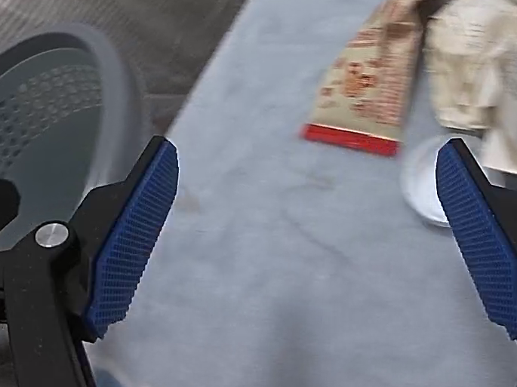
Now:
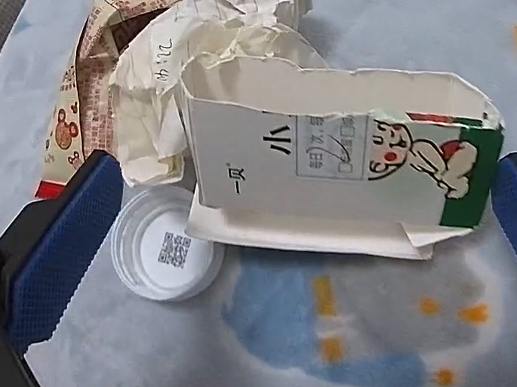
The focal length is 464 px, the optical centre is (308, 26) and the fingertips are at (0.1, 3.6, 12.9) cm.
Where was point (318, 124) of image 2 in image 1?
out of view
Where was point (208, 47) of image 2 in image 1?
[512, 31]
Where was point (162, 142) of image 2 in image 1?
[481, 95]
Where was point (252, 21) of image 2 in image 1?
out of view
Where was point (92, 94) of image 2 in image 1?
[390, 54]
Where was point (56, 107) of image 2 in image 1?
[344, 61]
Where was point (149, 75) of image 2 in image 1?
[460, 44]
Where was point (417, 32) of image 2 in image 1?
out of view
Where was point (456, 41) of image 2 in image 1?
out of view
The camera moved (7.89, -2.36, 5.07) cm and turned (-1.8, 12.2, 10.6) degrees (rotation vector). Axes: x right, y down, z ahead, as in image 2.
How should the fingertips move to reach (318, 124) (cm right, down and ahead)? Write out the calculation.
Match in image 1: out of view, so can't triangulate
Estimated depth ≈ 11.0 cm
Right of the camera = (x − centre x) × depth ÷ focal length = (318 − 308) × 11.0 ÷ 464 = 0.2 cm
Down from the camera = (y − centre y) × depth ÷ focal length = (124 − 26) × 11.0 ÷ 464 = 2.3 cm
Offset = (right, down, depth) − fingertips = (0.2, 2.3, 11.0) − (0.1, 3.6, 12.9) = (0.1, -1.3, -1.9) cm
Between the fingers? maybe
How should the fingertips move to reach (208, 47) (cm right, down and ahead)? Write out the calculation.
Match in image 1: (512, 31)
Lens distortion: too large to triangulate
Estimated depth ≈ 15.2 cm
Right of the camera = (x − centre x) × depth ÷ focal length = (208 − 308) × 15.2 ÷ 464 = -3.3 cm
Down from the camera = (y − centre y) × depth ÷ focal length = (47 − 26) × 15.2 ÷ 464 = 0.7 cm
Offset = (right, down, depth) − fingertips = (-3.3, 0.7, 15.2) − (0.1, 3.6, 12.9) = (-3.4, -2.9, 2.3) cm
Between the fingers? no
